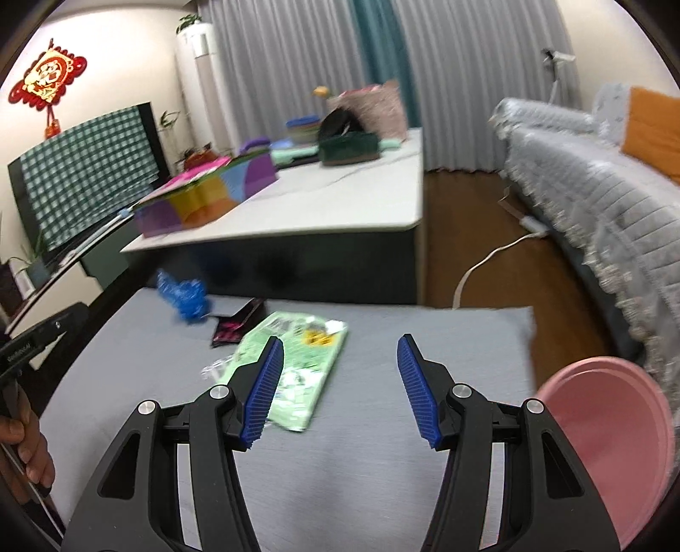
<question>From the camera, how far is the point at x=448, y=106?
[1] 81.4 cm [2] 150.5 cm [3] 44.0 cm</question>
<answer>[2]</answer>
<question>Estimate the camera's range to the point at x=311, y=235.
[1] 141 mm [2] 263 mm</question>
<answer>[2]</answer>
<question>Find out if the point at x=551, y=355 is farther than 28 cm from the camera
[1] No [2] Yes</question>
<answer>[2]</answer>
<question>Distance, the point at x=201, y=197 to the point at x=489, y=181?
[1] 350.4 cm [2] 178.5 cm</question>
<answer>[2]</answer>
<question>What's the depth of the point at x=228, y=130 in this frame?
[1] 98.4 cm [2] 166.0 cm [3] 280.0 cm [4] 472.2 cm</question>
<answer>[2]</answer>
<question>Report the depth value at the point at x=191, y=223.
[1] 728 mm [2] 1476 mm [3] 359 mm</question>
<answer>[3]</answer>
